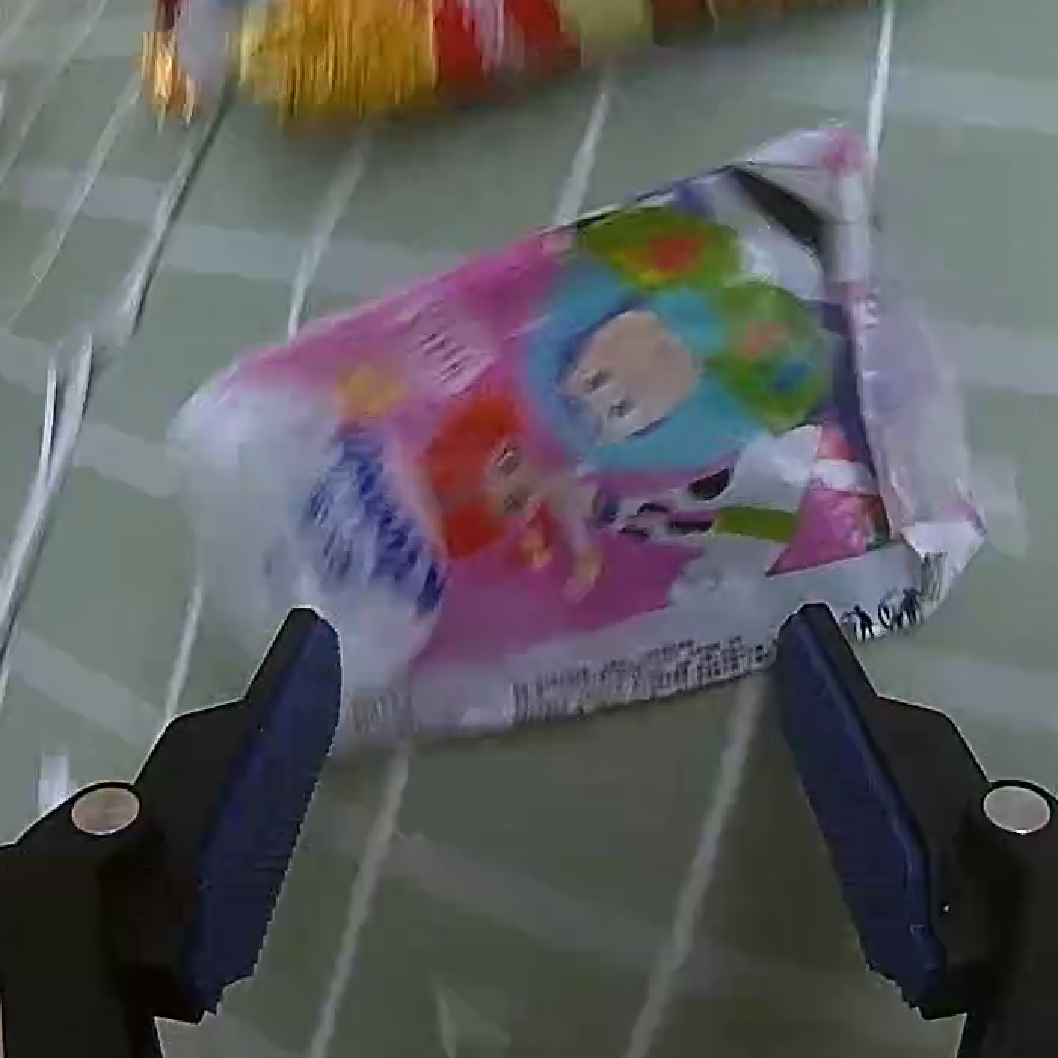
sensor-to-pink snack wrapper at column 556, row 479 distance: 0.127 meters
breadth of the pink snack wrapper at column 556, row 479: 0.068 meters
